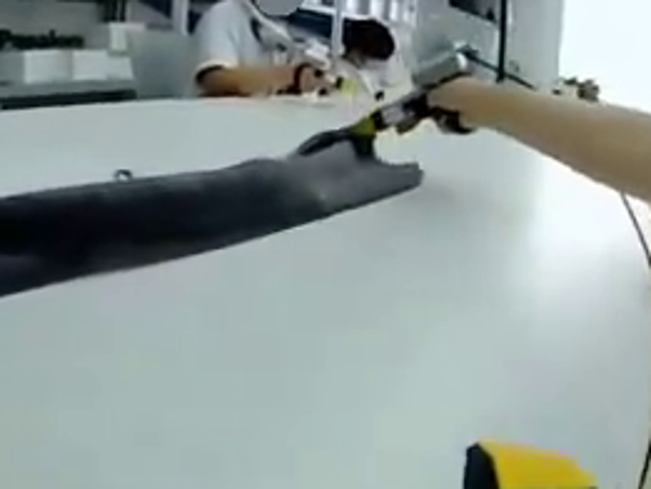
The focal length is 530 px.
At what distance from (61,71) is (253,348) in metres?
2.389

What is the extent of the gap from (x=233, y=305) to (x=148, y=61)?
72.04 inches

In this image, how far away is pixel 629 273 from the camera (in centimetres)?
47.8

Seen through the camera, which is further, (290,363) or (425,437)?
(290,363)

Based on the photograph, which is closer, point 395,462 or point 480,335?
point 395,462

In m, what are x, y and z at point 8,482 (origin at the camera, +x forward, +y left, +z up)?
(0.160, 0.115, -0.094)

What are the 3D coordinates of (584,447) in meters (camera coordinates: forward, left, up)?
(0.231, -0.136, -0.101)

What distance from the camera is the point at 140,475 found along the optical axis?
0.183 metres

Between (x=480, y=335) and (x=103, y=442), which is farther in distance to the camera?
(x=480, y=335)

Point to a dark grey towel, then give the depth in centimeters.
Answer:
[58, 235], 32.5 centimeters

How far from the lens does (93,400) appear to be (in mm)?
218

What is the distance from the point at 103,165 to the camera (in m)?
0.610

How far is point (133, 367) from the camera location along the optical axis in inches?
9.76

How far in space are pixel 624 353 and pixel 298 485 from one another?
259 mm

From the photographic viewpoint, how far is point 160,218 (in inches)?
15.34

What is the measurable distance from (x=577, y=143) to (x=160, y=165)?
1.605 ft

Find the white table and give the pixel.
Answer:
(170, 460)

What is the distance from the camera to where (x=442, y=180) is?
0.747 m

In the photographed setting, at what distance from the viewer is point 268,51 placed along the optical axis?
69.77 inches
